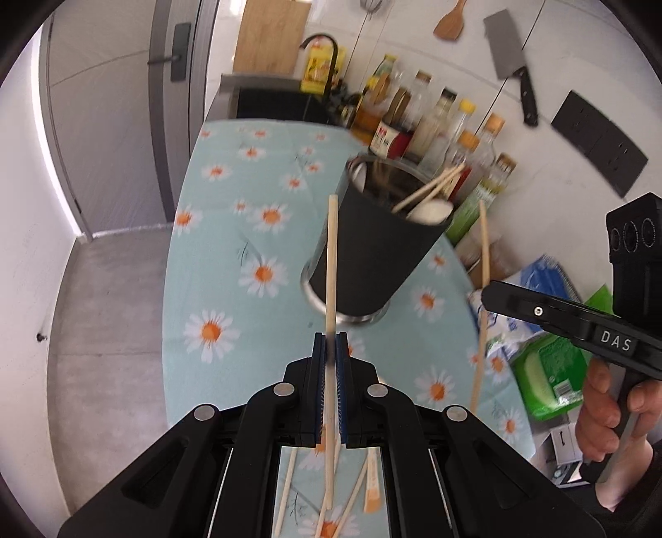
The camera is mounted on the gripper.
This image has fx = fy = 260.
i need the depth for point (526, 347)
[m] Point (526, 347) sits 0.318 m from the camera.
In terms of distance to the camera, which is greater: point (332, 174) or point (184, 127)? In terms of distance to the camera, between point (332, 174) and point (184, 127) the larger belongs to point (184, 127).
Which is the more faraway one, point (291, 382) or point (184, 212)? Between point (291, 382) and point (184, 212), the object deeper in the scene is point (184, 212).
